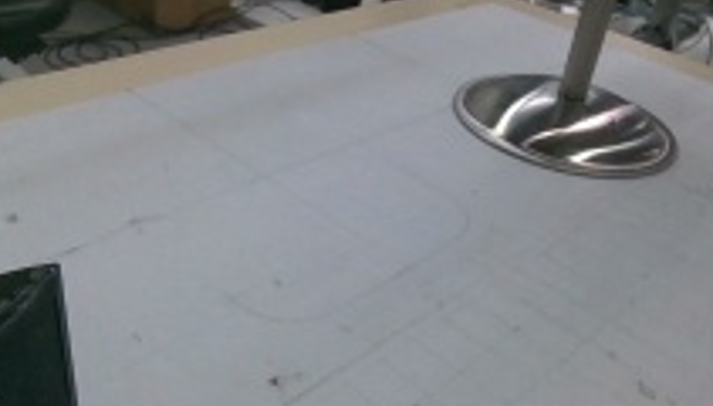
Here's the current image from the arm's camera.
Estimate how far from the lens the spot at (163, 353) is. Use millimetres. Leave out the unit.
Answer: 273
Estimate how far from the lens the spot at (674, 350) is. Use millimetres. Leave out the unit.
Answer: 313
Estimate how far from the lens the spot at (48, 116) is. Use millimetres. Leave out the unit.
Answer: 424
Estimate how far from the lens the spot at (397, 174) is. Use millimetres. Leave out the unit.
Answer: 418
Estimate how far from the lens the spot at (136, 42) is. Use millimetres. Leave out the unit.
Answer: 2145
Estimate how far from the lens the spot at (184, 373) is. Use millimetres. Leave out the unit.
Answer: 265
